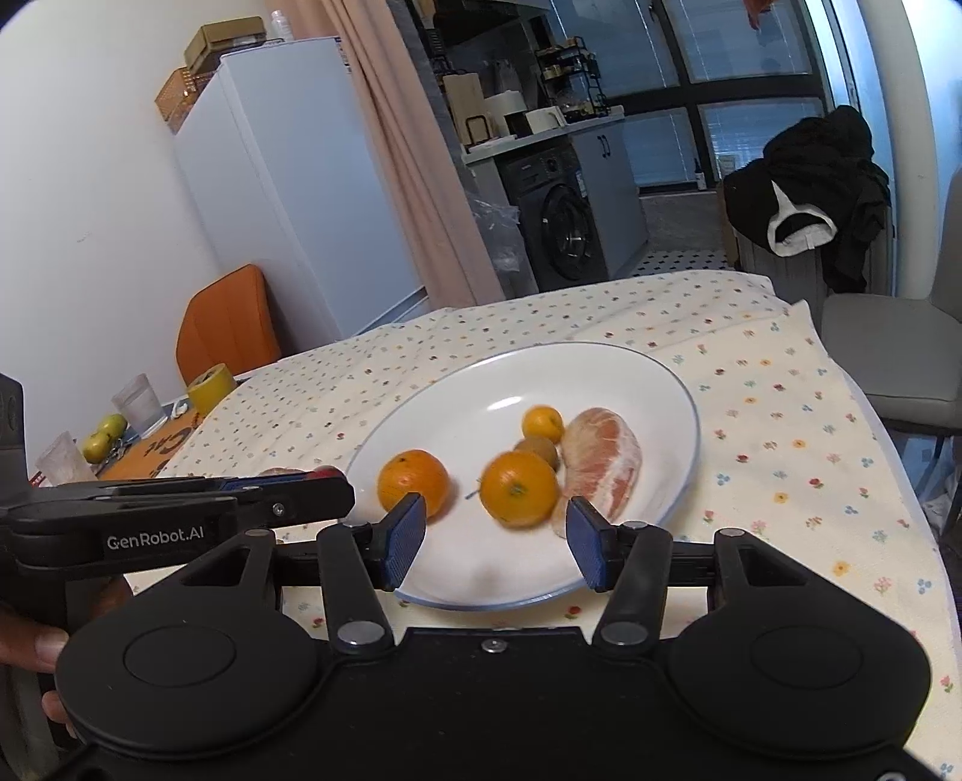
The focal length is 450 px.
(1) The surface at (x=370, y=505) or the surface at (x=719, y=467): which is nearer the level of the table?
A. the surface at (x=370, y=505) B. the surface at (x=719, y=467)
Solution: B
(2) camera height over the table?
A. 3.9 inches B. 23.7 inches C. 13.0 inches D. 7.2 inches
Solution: D
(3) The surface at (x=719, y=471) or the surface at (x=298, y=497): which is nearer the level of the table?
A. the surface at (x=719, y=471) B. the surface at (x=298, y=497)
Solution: A
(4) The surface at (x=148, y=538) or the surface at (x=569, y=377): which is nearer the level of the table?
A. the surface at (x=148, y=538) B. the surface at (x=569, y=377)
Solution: B
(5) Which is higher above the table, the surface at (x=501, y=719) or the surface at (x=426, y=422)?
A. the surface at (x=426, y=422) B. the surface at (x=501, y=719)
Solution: B
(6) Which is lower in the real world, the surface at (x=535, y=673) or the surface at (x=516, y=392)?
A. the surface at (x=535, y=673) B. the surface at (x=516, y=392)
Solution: B
